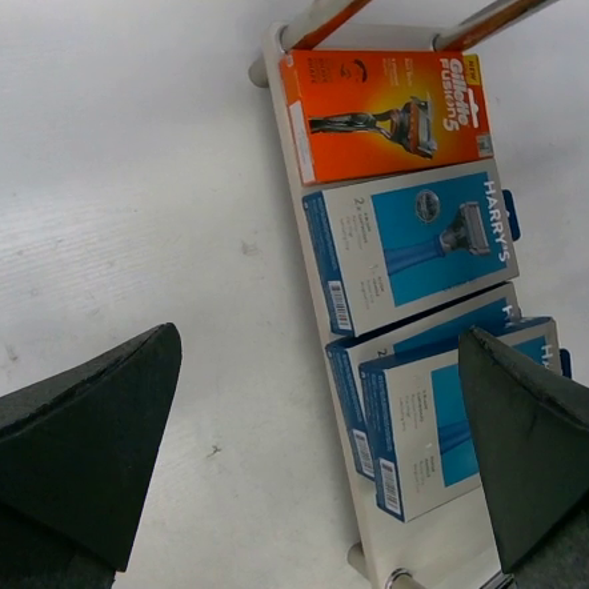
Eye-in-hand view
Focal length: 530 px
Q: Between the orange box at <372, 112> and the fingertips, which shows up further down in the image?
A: The fingertips
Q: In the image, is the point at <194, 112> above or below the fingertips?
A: Above
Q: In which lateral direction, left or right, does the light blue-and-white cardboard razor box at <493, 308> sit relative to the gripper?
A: right
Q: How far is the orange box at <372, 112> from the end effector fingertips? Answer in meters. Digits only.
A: 0.308
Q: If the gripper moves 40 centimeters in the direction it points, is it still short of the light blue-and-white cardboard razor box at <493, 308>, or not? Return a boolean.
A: False
